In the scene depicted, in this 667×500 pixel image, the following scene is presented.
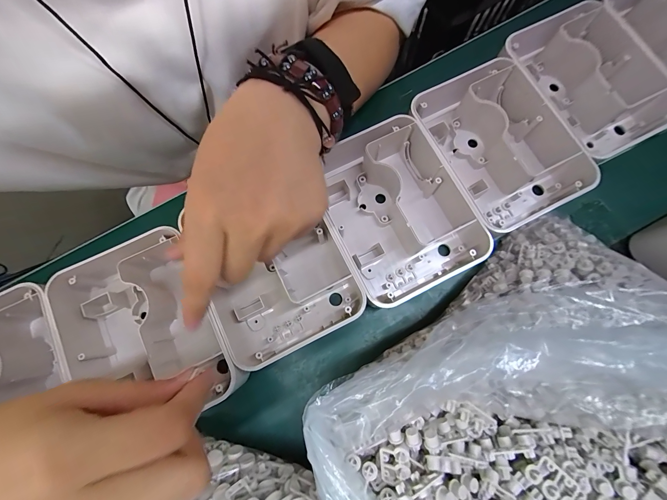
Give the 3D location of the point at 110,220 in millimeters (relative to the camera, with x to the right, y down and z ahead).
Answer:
(-851, -113, 1124)

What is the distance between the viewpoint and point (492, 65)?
0.787 feet

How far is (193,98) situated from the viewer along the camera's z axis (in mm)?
210

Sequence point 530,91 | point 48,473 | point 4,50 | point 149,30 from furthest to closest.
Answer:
point 530,91
point 149,30
point 4,50
point 48,473

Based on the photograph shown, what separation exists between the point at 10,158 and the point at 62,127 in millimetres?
34

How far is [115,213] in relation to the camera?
1.14 metres

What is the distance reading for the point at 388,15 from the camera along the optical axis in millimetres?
241

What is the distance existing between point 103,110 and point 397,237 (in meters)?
0.22

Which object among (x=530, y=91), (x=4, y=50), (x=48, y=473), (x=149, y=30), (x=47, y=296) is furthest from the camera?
(x=530, y=91)

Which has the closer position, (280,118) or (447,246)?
(280,118)

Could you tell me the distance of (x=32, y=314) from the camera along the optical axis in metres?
0.23

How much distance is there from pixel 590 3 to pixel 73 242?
54.99 inches

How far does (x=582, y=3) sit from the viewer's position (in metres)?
0.24

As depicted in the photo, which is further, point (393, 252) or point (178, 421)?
point (393, 252)

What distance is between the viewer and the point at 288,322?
23.1cm

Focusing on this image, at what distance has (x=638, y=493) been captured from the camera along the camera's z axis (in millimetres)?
142

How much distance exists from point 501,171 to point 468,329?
0.16 m

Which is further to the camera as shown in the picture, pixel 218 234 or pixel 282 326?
pixel 282 326

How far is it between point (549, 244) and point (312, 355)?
189 mm

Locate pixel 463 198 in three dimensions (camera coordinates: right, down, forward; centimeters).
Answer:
(9.5, -3.7, 21.4)

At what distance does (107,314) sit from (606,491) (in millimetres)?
334

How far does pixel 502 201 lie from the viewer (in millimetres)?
247

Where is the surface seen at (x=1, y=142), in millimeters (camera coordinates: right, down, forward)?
(-187, -60, 166)
